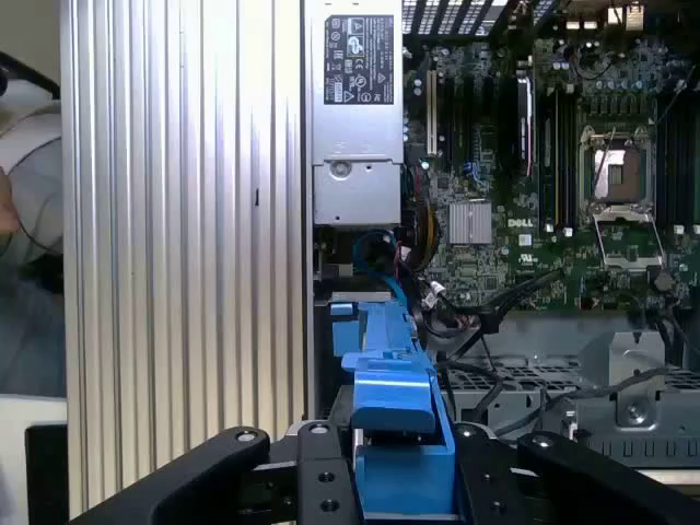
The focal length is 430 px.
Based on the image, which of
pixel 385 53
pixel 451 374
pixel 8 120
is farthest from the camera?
pixel 8 120

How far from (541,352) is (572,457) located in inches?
15.72

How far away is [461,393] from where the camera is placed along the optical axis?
38.0 cm

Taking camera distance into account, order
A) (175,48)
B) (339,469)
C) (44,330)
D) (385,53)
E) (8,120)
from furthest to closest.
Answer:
(44,330), (8,120), (175,48), (385,53), (339,469)

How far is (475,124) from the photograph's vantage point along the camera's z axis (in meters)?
0.449

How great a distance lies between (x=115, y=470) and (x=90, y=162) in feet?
1.148

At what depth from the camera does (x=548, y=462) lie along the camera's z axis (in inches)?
4.18

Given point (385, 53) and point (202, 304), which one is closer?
point (385, 53)

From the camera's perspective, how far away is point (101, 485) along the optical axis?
490 millimetres

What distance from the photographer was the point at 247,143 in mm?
479

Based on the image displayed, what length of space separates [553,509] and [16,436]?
2.435 ft

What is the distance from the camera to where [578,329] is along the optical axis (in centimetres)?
46.9

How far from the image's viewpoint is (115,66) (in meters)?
0.478

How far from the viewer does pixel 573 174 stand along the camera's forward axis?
44.3 cm

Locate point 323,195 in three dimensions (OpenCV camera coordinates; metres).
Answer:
(-0.020, -0.052, 0.311)

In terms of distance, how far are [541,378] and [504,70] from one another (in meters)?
0.313

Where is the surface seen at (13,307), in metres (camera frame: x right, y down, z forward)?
(-0.563, 0.068, 0.713)

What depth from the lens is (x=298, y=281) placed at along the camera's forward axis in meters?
0.481

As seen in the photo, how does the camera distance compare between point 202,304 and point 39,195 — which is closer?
point 202,304

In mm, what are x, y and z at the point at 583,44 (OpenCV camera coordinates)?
(237, -227, 435)

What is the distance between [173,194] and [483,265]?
348mm

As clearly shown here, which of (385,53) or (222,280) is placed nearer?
(385,53)

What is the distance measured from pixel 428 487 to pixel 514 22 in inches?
17.36
